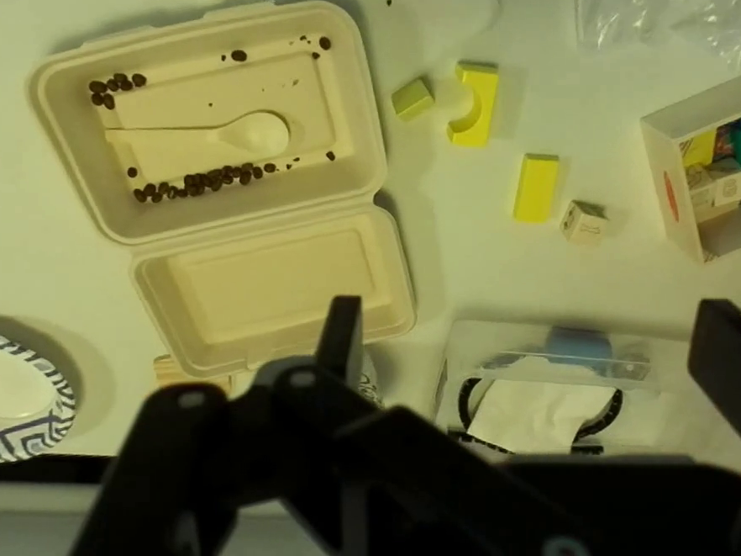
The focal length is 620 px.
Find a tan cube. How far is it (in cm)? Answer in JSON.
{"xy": [585, 216], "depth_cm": 55.2}
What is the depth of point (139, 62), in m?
0.469
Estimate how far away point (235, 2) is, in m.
0.466
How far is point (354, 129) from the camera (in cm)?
51.0
